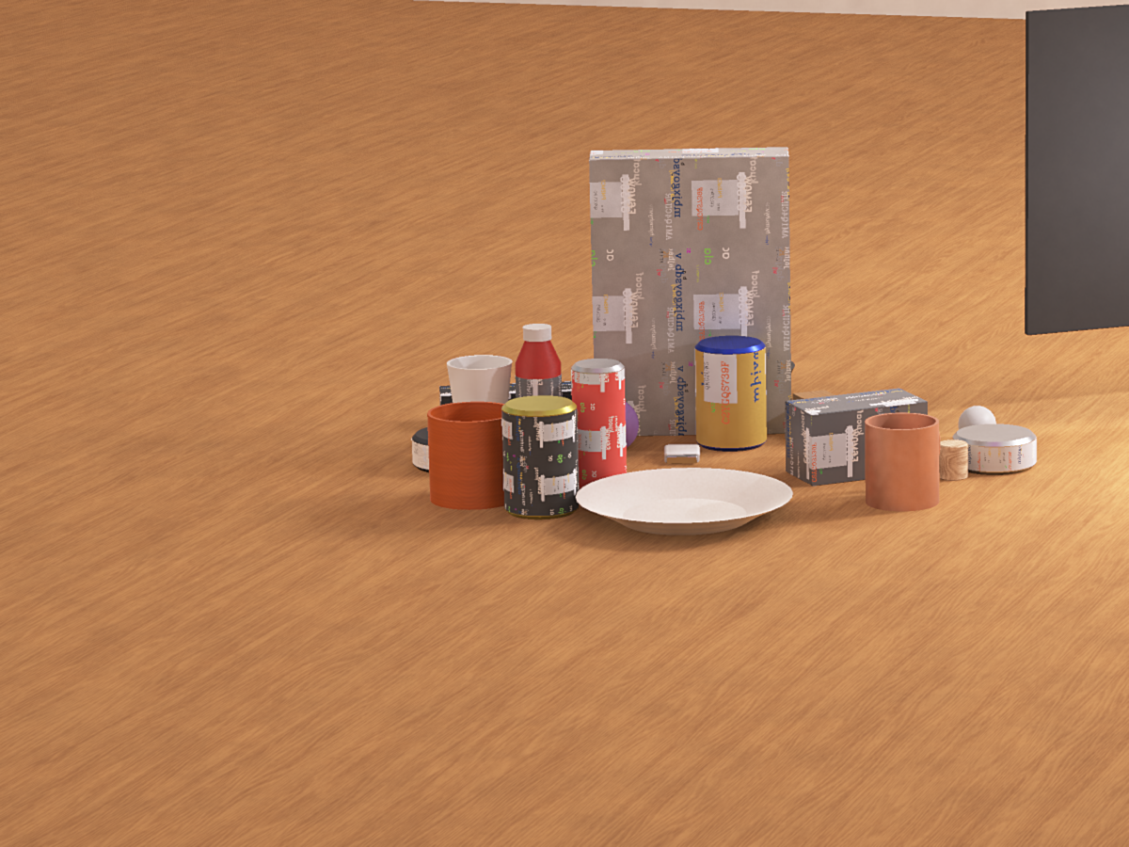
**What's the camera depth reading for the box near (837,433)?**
Approximately 3.96 m.

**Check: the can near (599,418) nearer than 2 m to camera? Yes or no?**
no

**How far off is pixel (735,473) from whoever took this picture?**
Estimated at 3.93 m.

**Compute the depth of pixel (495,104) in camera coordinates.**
Approximately 6.42 m.

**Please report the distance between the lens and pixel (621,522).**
Maybe 3.80 m.

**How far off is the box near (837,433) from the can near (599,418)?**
roughly 0.25 m

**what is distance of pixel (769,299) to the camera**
That's 4.14 m.

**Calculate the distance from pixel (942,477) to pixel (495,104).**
My estimate is 2.56 m.

